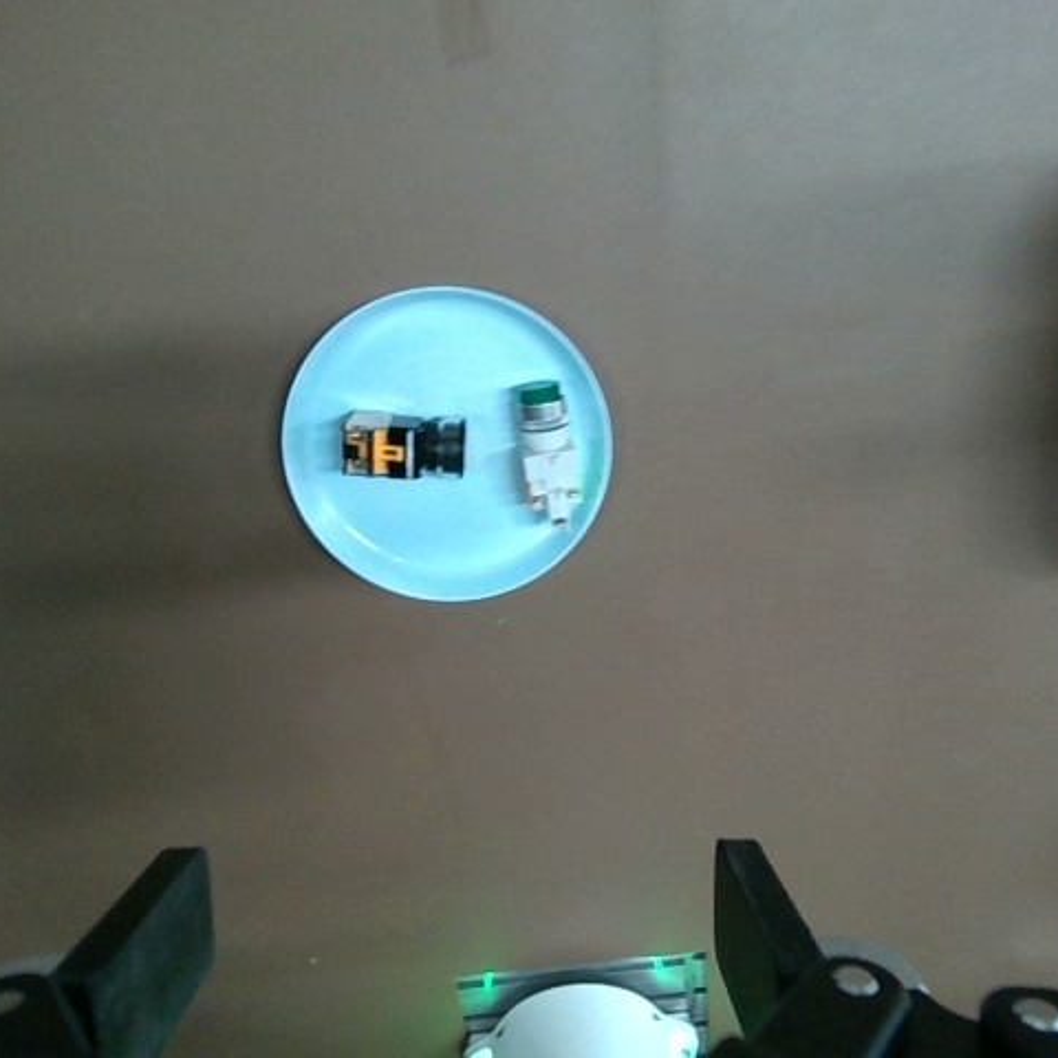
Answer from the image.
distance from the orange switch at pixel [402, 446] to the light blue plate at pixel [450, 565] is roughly 0.092 m
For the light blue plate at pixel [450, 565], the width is 0.188 m.
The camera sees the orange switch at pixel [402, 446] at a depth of 0.463 m.
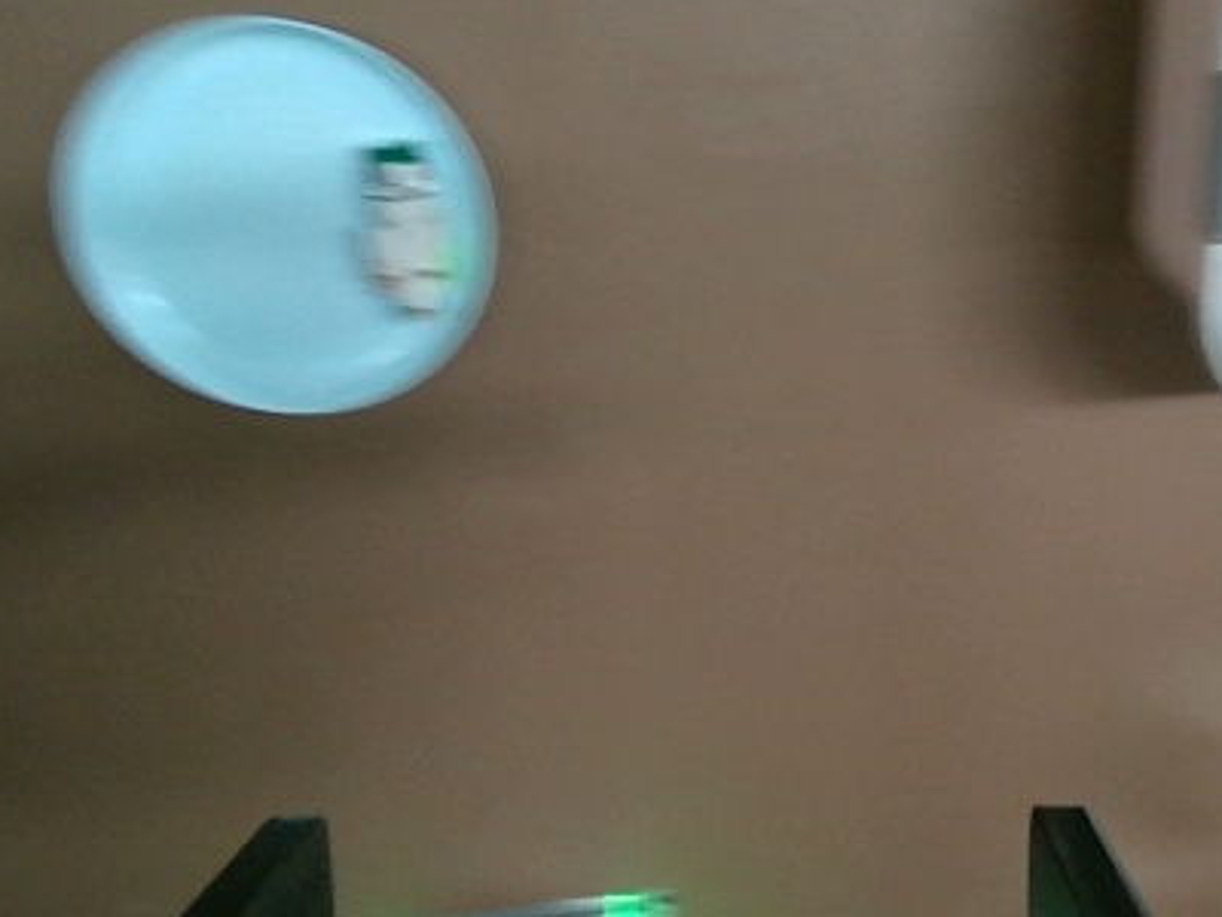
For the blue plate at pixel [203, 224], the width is 0.199 m.
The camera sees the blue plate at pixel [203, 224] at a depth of 0.548 m.
